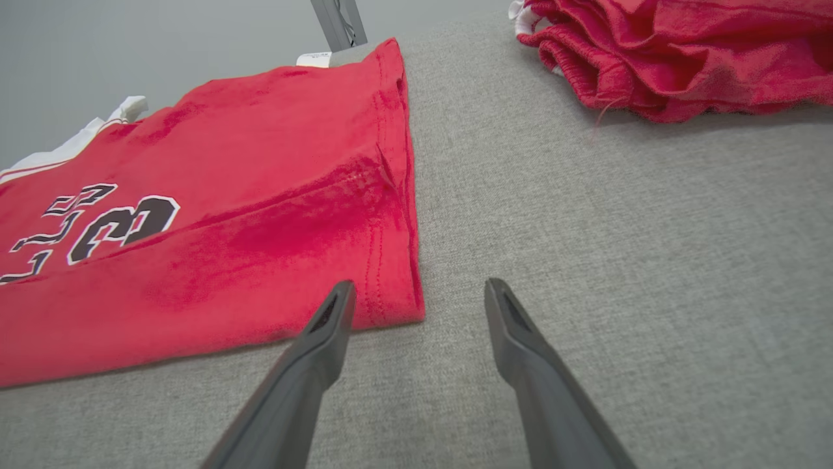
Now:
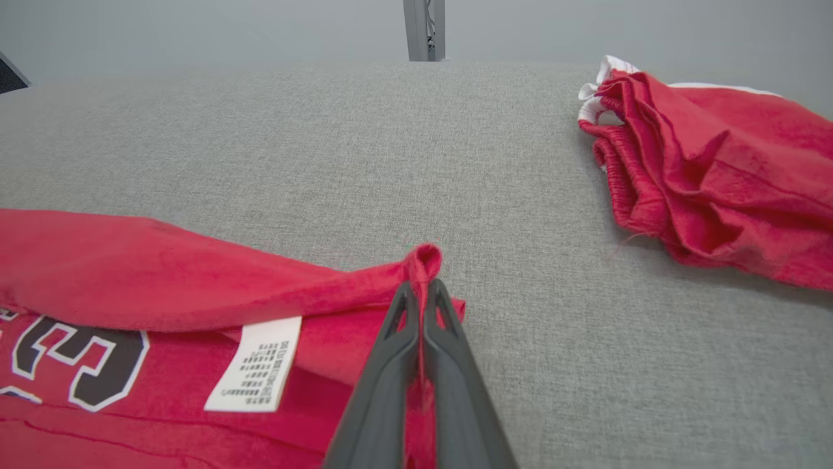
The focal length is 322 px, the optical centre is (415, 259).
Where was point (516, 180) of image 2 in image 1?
[476, 105]
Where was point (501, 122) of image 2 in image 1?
[444, 66]
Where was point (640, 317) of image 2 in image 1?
[641, 181]
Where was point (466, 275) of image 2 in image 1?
[457, 198]
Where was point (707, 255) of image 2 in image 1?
[683, 93]
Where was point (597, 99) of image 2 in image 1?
[528, 8]
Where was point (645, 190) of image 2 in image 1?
[603, 60]
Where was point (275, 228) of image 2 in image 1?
hidden
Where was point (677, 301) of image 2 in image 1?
[669, 157]
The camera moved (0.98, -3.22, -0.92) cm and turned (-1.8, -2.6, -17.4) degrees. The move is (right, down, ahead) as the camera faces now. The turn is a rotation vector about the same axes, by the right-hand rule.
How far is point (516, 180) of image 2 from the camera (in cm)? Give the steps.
Match in image 1: (476, 105)
Lens distortion: small
Corrected for the turn = (476, 105) rotated by (1.8, 2.6, 17.4) degrees = (538, 119)
Shift in y = 119 - 180 = -61 px
Pixels from centre = 119 - 259 = -140 px
Depth = (focal length * move down - pixels from centre * move ahead) / shift = (322 * (-3.22) - (-140) * (-0.92)) / (-61) = (-1036.84 - 128.8) / (-61) = -1165.64 / (-61) = 19.1 cm
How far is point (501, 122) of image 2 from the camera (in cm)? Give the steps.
Match in image 1: (444, 66)
Lens distortion: small
Corrected for the turn = (444, 66) rotated by (1.8, 2.6, 17.4) degrees = (519, 71)
Shift in y = 71 - 122 = -51 px
Pixels from centre = 71 - 259 = -188 px
Depth = (focal length * move down - pixels from centre * move ahead) / shift = (322 * (-3.22) - (-188) * (-0.92)) / (-51) = (-1036.84 - 172.96) / (-51) = -1209.8 / (-51) = 23.7 cm
